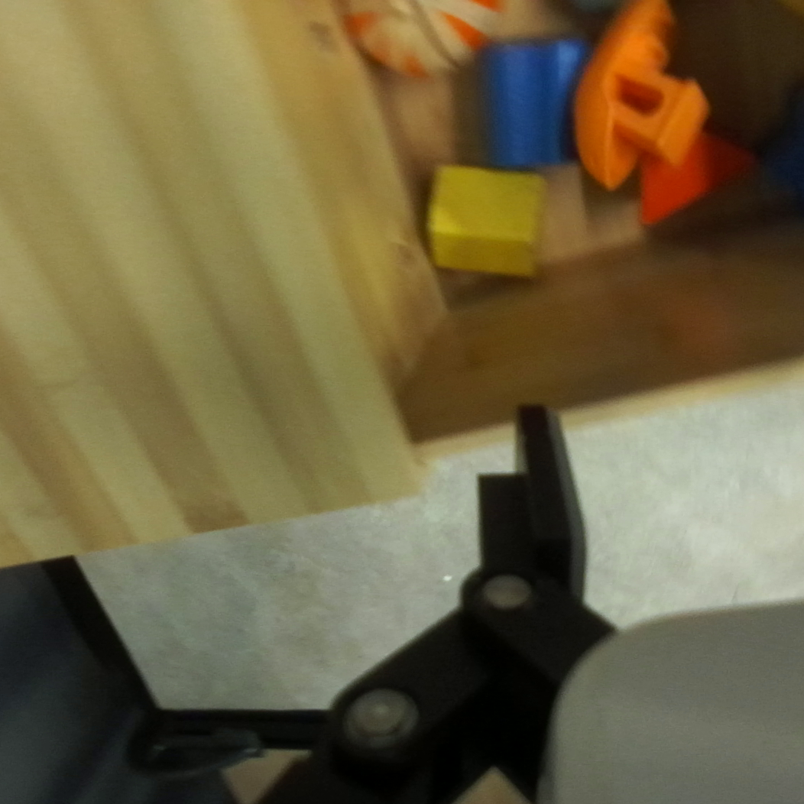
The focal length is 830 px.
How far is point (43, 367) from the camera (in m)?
0.237
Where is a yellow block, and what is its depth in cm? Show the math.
Position in the image: (485, 222)
Edges: (427, 214), (542, 226)
Span in pixels = sqrt((542 - 427)**2 + (226 - 214)**2) = 116 px
Real span ~ 4.2 cm
Depth = focal length * real span / span in pixels = 830 * 4.2 / 116 = 30.1 cm
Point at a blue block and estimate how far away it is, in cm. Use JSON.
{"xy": [532, 102], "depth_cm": 28.0}
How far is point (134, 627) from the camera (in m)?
0.536
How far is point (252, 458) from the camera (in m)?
0.239
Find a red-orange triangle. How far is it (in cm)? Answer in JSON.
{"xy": [689, 175], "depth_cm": 29.7}
